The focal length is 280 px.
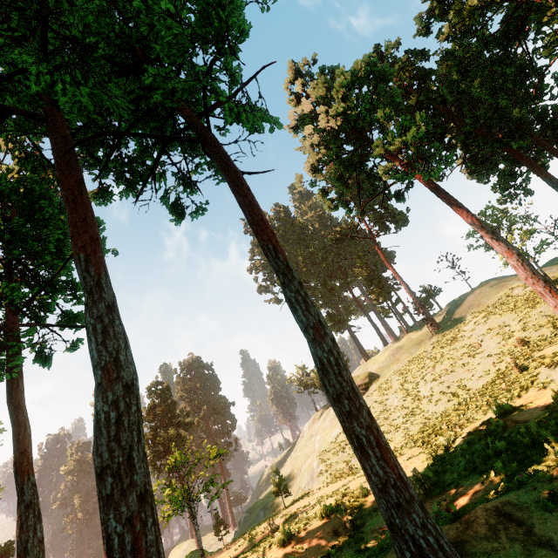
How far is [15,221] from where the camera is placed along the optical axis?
10242 millimetres

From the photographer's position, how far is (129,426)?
16.2 ft

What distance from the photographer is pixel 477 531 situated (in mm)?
4555

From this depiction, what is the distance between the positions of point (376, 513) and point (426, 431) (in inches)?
330

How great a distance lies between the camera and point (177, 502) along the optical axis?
53.7 feet

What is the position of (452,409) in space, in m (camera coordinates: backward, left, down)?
(-16.20, -10.05, 7.57)

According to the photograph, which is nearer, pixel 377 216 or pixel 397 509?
pixel 397 509

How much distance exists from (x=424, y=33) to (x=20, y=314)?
29.5 metres

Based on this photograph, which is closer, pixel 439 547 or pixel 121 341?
pixel 439 547

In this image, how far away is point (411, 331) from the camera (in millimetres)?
50062

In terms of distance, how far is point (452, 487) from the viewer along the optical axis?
8031 mm

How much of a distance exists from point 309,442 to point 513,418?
1575 inches

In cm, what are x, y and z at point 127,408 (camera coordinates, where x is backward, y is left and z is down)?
(-508, 275, 236)

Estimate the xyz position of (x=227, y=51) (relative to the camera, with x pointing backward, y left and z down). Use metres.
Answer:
(-5.70, 1.04, -4.66)

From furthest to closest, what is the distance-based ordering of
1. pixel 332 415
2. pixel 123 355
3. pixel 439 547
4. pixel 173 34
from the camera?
pixel 332 415
pixel 123 355
pixel 173 34
pixel 439 547

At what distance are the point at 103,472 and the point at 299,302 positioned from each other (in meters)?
4.42

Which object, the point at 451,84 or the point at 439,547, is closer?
the point at 439,547

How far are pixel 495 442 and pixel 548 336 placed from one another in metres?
13.6

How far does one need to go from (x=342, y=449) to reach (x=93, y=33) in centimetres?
3690

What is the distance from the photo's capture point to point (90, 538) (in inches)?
3029

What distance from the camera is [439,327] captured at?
3884 cm

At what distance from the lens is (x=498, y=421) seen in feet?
30.1

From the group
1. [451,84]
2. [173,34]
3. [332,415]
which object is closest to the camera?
[173,34]
